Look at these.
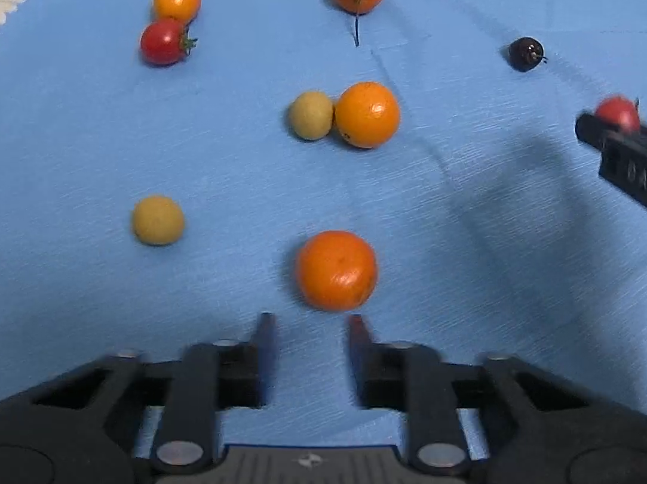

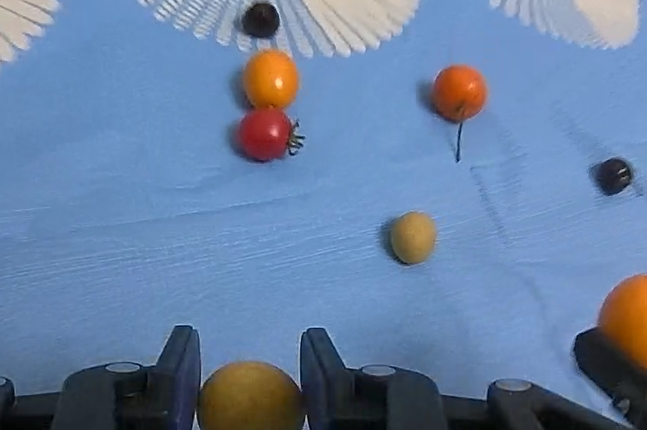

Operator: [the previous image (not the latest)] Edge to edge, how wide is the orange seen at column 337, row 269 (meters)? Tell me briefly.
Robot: roughly 0.039 m
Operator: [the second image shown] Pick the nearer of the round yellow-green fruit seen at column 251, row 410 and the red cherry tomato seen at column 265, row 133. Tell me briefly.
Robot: The round yellow-green fruit.
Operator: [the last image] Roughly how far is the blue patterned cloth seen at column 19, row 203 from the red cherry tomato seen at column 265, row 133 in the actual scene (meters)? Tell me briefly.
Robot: Estimated: 0.145 m.
